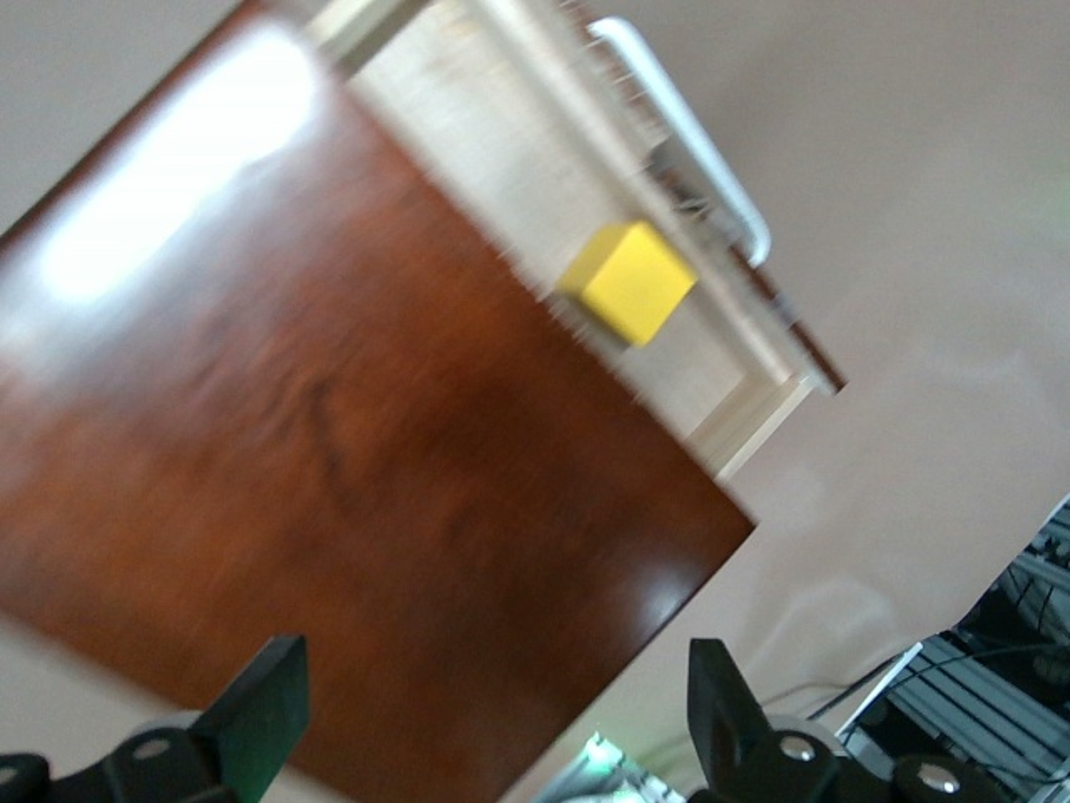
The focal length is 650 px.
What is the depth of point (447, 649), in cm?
32.8
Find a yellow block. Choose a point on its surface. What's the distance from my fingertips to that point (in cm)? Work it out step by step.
Where the fingertips would meet: pixel (499, 653), depth ≈ 16.4 cm
Yellow block: pixel (629, 276), depth ≈ 36.7 cm
Forward = object depth − fingertip depth = 36.7 − 16.4 = 20.3 cm
Right of the fingertips ≈ 6.1 cm
Down from the fingertips ≈ -13.7 cm
Straight-line distance = √(forward² + right² + down²) = √(20.3² + 6.1² + (-13.7)²) = 25.2 cm
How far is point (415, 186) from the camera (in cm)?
27.0
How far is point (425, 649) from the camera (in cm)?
32.4
